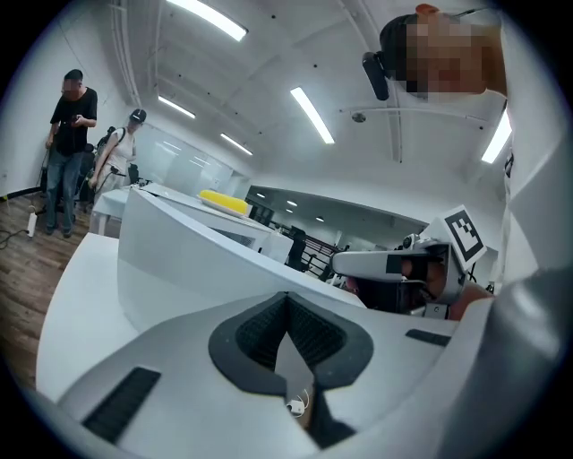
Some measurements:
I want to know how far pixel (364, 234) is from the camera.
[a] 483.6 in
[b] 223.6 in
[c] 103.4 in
b
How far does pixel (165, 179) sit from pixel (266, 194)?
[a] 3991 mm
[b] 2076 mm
a
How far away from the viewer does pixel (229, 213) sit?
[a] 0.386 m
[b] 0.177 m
a
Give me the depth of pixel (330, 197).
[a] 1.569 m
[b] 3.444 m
b
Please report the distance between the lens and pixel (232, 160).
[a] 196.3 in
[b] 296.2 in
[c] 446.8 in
a
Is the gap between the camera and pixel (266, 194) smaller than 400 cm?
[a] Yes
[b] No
b
